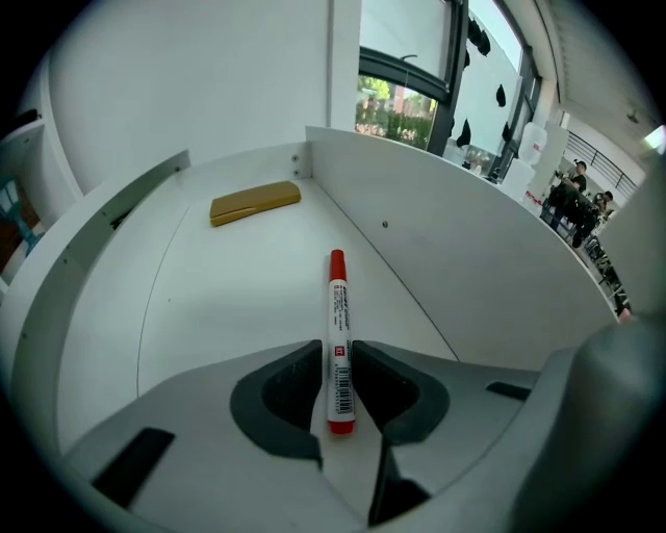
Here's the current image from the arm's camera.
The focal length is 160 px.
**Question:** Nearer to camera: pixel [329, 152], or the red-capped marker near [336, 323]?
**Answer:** the red-capped marker near [336, 323]

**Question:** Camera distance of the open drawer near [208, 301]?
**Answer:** 12.5 centimeters

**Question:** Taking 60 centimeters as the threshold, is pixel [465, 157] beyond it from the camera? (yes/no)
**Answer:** yes

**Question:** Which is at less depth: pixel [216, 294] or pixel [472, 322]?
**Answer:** pixel [472, 322]

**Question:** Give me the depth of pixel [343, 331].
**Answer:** 11.2 centimeters

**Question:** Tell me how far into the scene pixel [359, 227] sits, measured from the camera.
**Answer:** 19.9 centimeters

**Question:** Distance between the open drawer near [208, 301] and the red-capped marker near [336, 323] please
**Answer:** 12.3 centimeters

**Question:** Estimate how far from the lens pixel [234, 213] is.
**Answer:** 20.2 centimeters

